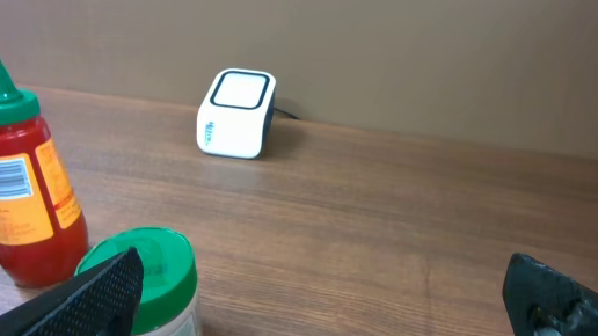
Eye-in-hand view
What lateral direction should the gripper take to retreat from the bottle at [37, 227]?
right

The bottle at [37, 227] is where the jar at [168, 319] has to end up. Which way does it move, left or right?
left

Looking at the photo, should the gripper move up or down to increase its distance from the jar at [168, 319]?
up

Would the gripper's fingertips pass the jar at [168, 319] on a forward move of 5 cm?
no

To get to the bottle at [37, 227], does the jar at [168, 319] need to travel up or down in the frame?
up

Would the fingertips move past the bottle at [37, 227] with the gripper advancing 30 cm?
yes

